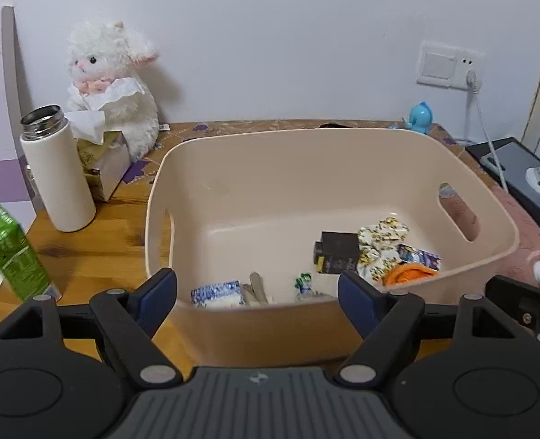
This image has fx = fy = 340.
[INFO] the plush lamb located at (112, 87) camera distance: 17 inches
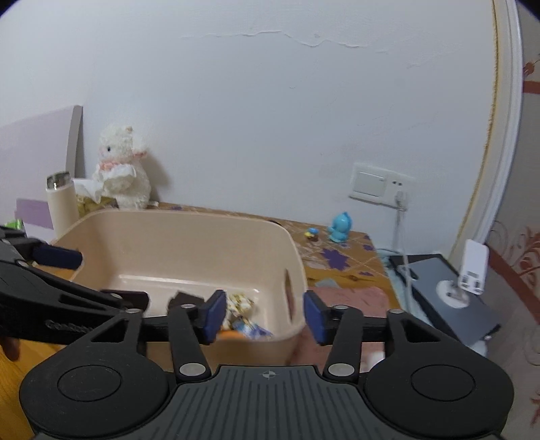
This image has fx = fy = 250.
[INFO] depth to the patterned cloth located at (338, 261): 20 inches
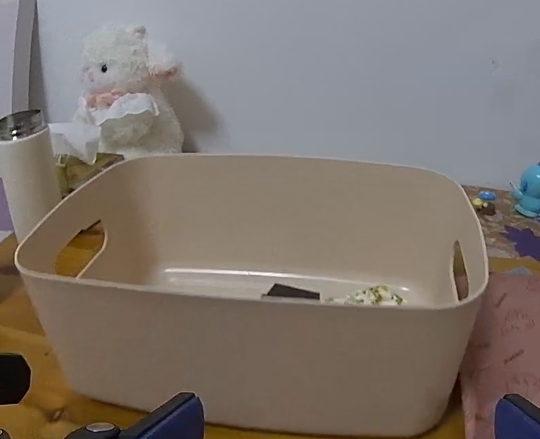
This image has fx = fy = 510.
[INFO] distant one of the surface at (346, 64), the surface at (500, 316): the surface at (346, 64)
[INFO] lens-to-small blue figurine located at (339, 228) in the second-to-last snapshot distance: 21 inches
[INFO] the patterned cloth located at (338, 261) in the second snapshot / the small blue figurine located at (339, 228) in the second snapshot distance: 3 inches
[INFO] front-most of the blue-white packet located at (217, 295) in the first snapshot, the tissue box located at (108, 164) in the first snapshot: the blue-white packet
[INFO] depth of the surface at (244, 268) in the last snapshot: 18 inches
